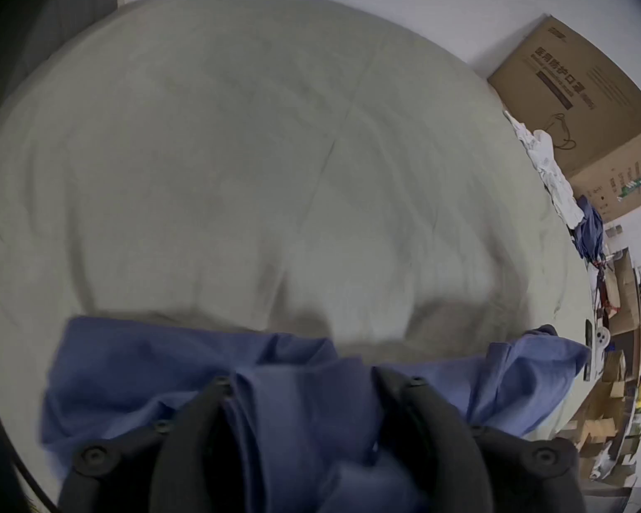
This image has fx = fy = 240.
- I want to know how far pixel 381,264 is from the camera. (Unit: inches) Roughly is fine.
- 6 inches.
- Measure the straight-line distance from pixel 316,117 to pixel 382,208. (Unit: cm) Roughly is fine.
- 11 centimeters.
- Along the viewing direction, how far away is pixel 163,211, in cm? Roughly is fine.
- 13 centimeters.
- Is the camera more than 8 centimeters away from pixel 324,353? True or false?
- True.
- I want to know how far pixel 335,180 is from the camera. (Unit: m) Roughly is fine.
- 0.17 meters.
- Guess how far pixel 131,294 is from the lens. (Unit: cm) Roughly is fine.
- 11 centimeters.
